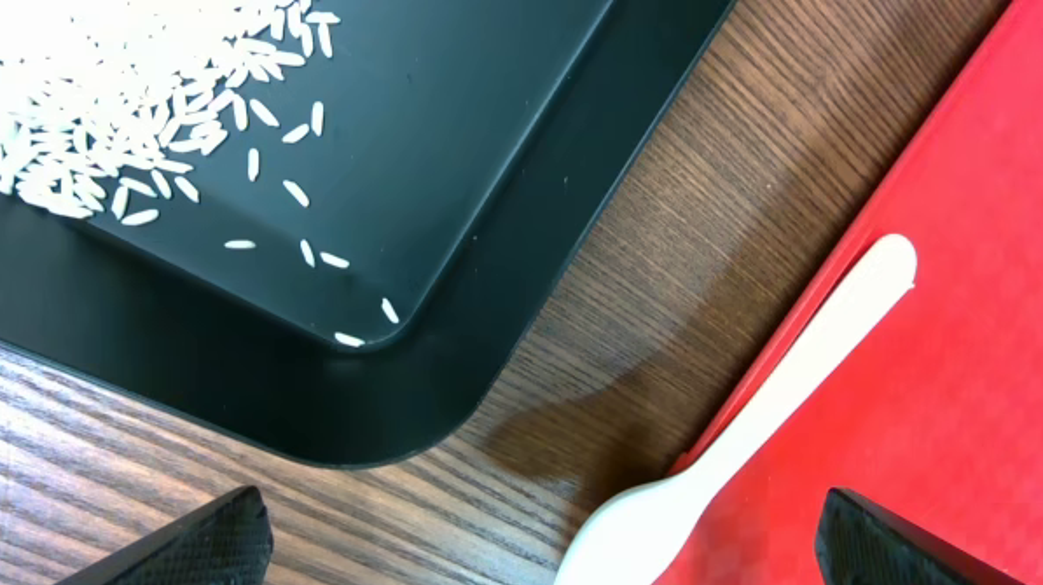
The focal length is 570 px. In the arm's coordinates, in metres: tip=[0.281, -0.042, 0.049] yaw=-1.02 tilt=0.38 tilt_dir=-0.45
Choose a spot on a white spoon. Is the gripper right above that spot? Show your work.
White spoon: pixel (635, 533)
Spot straight below the gripper: (471, 385)
Error right in the picture ≈ 0.037 m
Error up in the picture ≈ -0.036 m
Picture right, in the arm's axes = (cos(yaw), sin(yaw)) = (cos(-1.02), sin(-1.02)) = (0.523, -0.852)
Picture up, in the arm's axes = (-sin(yaw), cos(yaw)) = (0.852, 0.523)
Move = error right × picture right + error up × picture up = 0.037 × (0.523, -0.852) + (-0.036) × (0.852, 0.523) = (-0.011, -0.050) m
Goal = tip + move = (0.281, -0.042) + (-0.011, -0.050) = (0.270, -0.092) m
Distance to move = √((-0.011)² + (-0.050)²) = 0.051 m
Lined up (within 0.02 m)? 0.051 ≥ 0.02, so no
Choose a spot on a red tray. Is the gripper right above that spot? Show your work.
Red tray: pixel (953, 421)
Spot straight below the gripper: (471, 385)
Error right in the picture ≈ 0.185 m
Error up in the picture ≈ -0.036 m
Picture right, in the arm's axes = (cos(yaw), sin(yaw)) = (cos(-1.02), sin(-1.02)) = (0.523, -0.852)
Picture up, in the arm's axes = (-sin(yaw), cos(yaw)) = (0.852, 0.523)
Move = error right × picture right + error up × picture up = 0.185 × (0.523, -0.852) + (-0.036) × (0.852, 0.523) = (0.066, -0.176) m
Goal = tip + move = (0.281, -0.042) + (0.066, -0.176) = (0.347, -0.218) m
Distance to move = √(0.066² + (-0.176)²) = 0.188 m
Lined up (within 0.02 m)? 0.188 ≥ 0.02, so no
